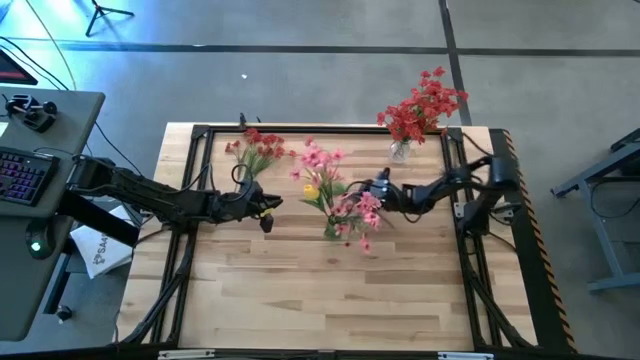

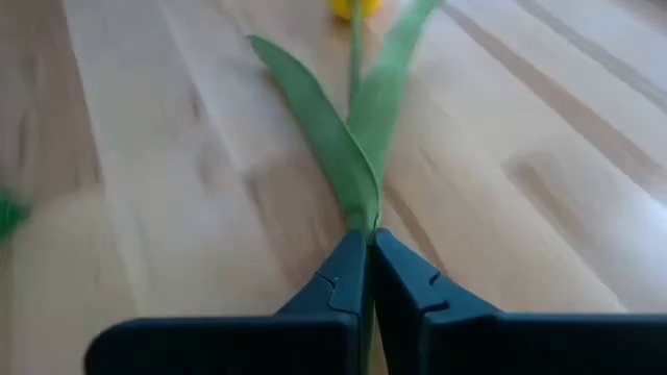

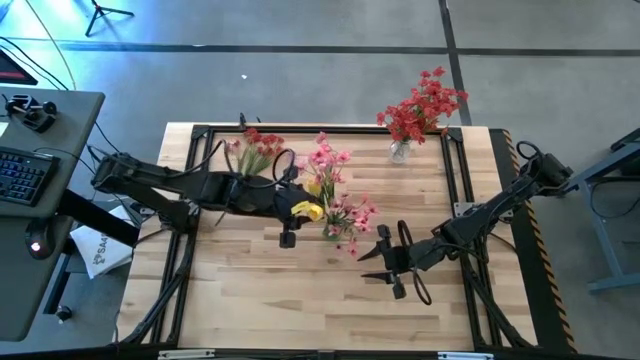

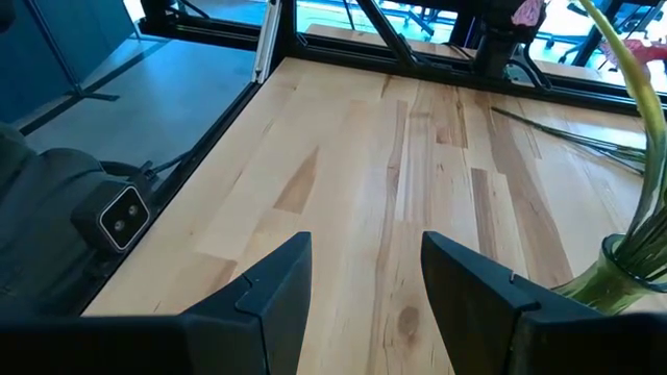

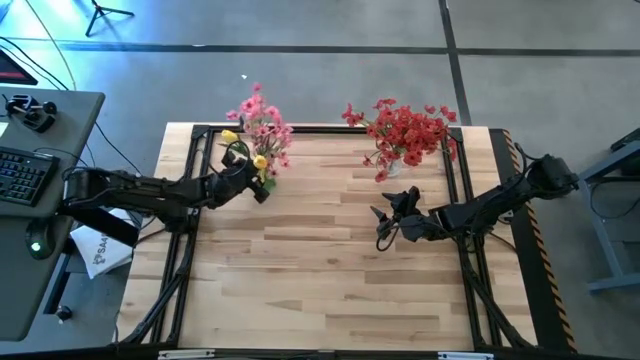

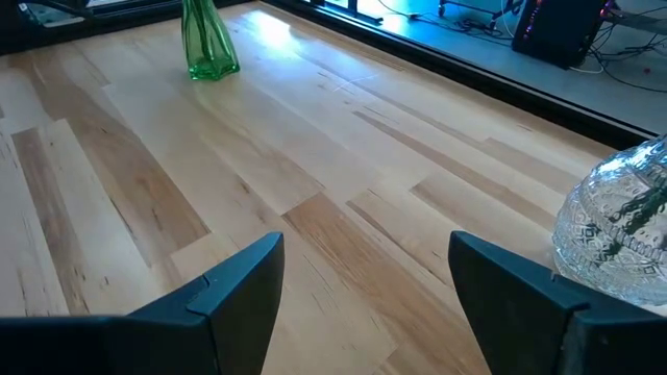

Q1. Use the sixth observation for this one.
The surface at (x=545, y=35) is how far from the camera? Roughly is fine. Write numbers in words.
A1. Ninety-five inches

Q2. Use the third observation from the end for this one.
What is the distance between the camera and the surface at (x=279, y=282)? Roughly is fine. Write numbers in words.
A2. Three inches

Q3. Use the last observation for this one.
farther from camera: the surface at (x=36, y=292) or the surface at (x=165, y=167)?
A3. The surface at (x=165, y=167)

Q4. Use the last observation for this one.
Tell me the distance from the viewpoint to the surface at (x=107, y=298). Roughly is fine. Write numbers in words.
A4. Eight inches

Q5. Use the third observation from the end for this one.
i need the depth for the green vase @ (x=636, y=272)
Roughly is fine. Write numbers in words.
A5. Seven inches

